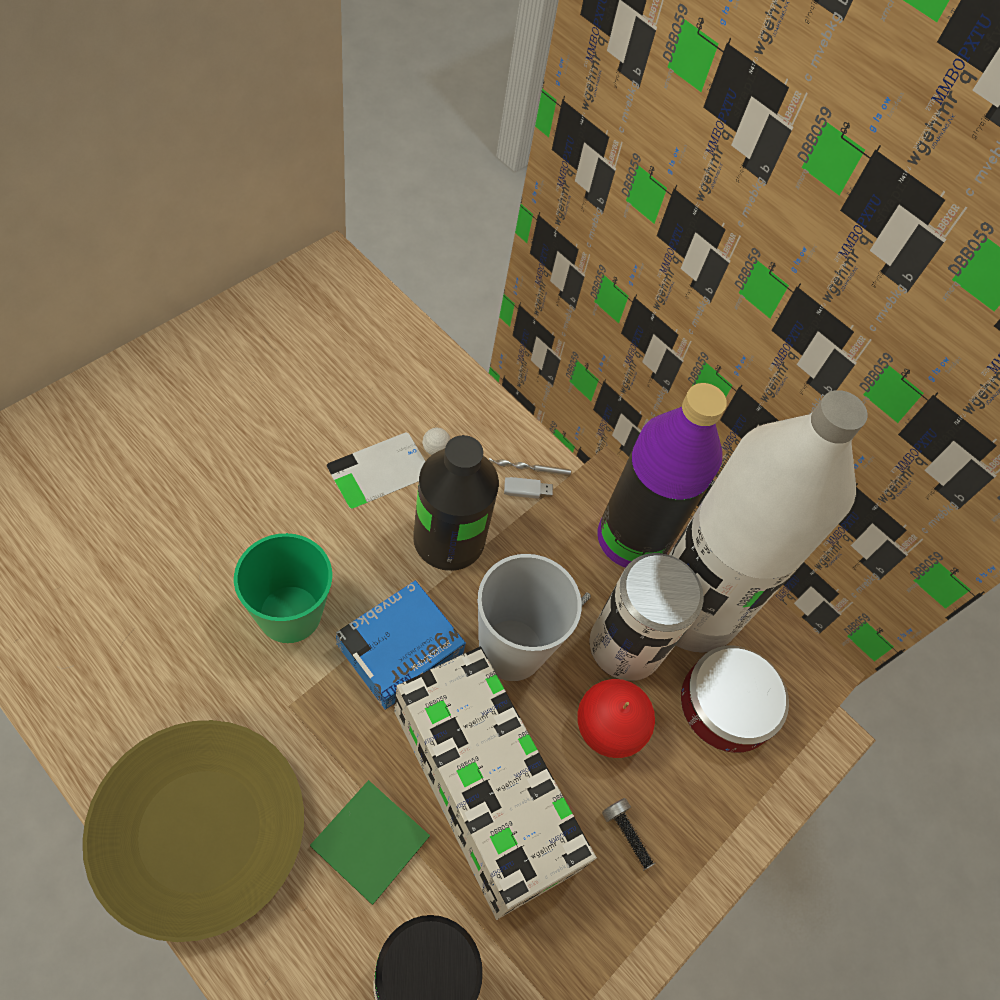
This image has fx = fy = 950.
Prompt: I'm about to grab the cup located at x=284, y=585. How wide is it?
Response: 8.3 centimeters

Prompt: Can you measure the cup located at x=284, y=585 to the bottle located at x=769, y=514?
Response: 41.2 centimeters

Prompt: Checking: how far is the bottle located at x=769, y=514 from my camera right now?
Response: 63.8 centimeters

